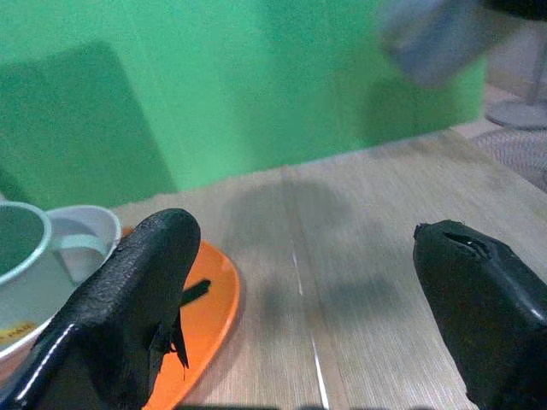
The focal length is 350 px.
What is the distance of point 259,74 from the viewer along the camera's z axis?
1.195 feet

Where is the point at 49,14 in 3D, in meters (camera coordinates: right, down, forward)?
(-0.204, -0.173, 0.313)

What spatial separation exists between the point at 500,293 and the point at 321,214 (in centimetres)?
27.7

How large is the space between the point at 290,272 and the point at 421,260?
0.20 metres

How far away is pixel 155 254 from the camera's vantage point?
7.4cm

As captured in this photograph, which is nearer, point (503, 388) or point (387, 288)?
point (503, 388)

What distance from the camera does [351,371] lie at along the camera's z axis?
0.707 feet

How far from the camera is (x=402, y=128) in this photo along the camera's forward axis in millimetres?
423

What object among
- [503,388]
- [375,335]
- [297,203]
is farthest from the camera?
[297,203]

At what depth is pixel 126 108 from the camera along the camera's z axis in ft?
1.21

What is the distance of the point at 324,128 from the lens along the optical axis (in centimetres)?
40.9

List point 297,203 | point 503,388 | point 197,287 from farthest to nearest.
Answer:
1. point 297,203
2. point 197,287
3. point 503,388

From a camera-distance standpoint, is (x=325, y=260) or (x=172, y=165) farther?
(x=172, y=165)

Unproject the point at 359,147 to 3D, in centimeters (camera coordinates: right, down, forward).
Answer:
(10.3, -7.2, 42.9)

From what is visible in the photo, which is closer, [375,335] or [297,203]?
[375,335]

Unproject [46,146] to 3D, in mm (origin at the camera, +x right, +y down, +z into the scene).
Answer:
(-253, -65, 383)

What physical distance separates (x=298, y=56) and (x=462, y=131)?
21.7 cm

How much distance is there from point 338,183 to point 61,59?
0.994ft

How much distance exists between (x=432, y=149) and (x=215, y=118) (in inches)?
9.82

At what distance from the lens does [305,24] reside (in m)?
0.34

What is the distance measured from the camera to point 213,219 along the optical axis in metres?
0.38

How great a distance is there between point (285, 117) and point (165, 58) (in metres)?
0.14

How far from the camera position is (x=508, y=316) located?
0.06 m
